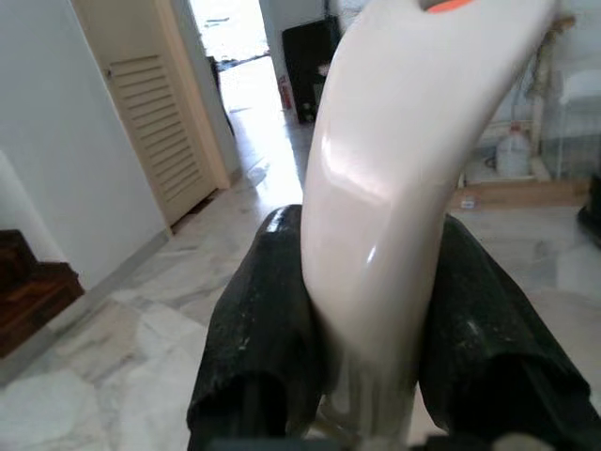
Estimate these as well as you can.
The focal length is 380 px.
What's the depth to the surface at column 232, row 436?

Approximately 3.4 inches.

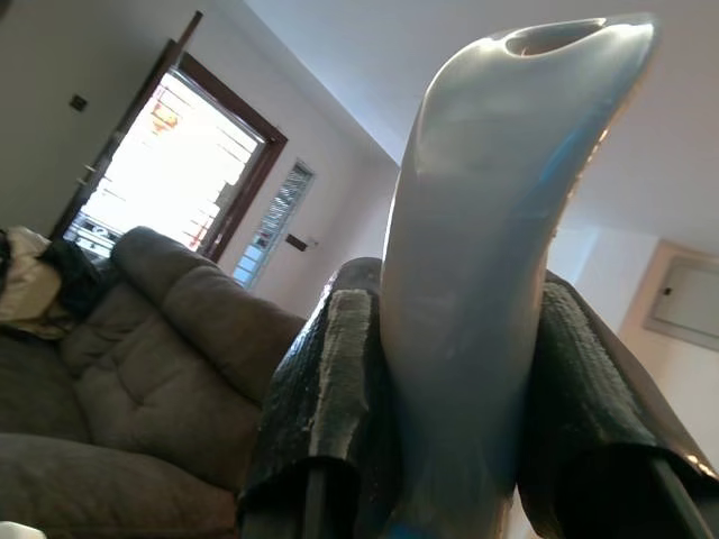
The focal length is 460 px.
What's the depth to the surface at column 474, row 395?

Approximately 2.4 inches.

